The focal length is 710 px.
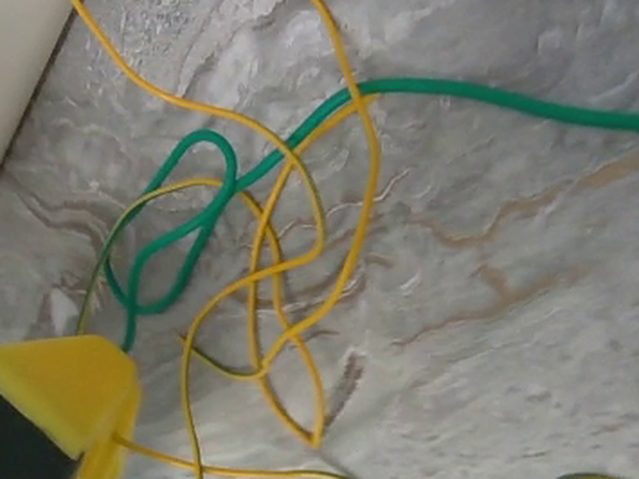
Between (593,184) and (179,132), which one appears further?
(179,132)

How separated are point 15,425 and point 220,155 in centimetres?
9.5

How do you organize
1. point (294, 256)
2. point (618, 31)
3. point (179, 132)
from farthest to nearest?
point (179, 132) > point (294, 256) > point (618, 31)

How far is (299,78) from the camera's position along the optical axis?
0.183m

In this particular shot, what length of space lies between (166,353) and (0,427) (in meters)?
0.086

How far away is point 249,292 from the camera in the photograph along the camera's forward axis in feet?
0.658

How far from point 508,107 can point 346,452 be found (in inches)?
3.68

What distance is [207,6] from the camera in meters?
0.206

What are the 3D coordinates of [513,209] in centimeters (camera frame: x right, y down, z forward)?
(3.9, -0.6, 14.4)

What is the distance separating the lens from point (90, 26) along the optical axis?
24.2 centimetres

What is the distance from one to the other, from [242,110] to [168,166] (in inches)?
1.09

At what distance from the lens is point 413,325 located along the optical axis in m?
0.162

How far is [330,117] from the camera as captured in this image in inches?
6.93

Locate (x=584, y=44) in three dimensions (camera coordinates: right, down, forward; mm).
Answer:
(49, -36, 133)

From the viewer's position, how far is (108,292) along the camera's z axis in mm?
252

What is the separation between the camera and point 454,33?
152mm

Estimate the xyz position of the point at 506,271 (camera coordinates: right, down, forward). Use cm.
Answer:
(3.9, 0.7, 14.6)

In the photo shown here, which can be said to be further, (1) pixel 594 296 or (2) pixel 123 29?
(2) pixel 123 29

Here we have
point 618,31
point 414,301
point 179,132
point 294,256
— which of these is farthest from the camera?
point 179,132

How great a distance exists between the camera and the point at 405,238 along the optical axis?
0.534 ft

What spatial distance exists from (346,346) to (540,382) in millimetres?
52

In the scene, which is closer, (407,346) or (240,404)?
(407,346)
